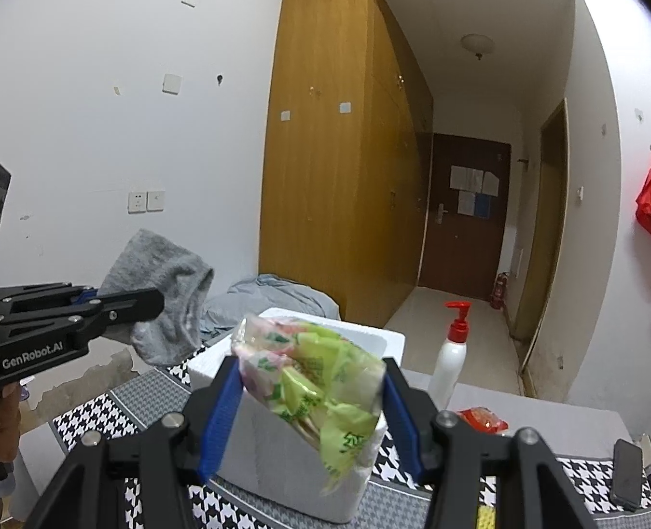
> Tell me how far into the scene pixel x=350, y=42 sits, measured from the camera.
Depth: 125 cm.
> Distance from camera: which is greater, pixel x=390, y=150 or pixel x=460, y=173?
I'd go with pixel x=460, y=173.
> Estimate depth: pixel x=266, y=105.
I'd say 152 cm.
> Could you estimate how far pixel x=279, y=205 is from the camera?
162 cm, roughly.
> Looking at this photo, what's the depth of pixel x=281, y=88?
Looks like 148 cm.
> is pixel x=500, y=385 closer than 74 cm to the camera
No.
